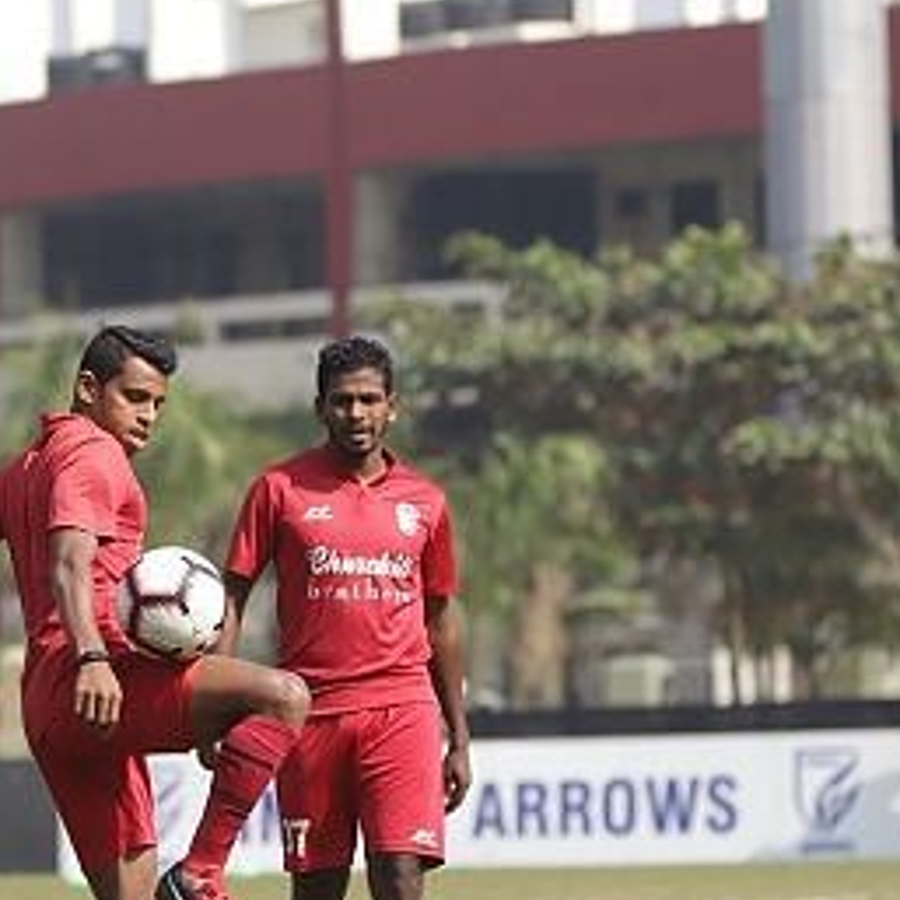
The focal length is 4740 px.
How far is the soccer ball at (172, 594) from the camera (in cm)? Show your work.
Edge pixels: (173, 544), (173, 658)
True span ~ 28.8 cm
Span in pixels = 658 - 544 = 114 px
Depth = focal length * true span / span in pixels = 4740 * 28.8 / 114 = 1197.5 cm
